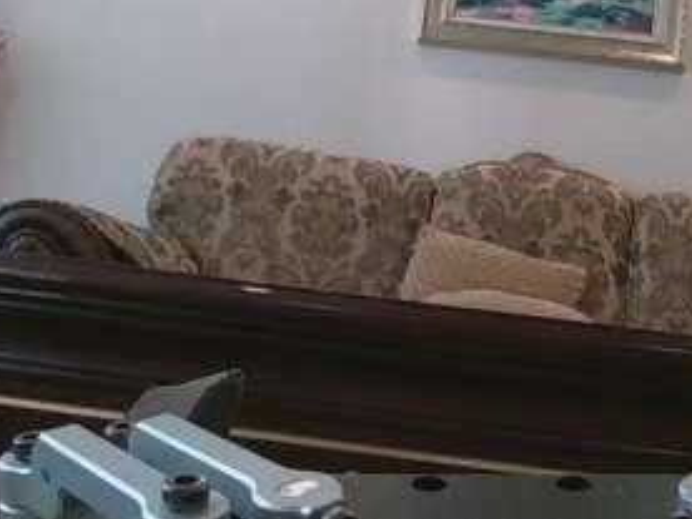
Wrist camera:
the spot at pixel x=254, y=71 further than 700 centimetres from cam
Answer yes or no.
no
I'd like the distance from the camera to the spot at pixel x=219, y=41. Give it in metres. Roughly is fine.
3.05 metres
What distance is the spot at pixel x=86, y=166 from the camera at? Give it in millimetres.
3056 millimetres
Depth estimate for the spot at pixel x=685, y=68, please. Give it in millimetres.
2847 millimetres
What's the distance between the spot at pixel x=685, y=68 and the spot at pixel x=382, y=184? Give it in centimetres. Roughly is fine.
101 centimetres
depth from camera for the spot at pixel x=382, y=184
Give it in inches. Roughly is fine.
105 inches
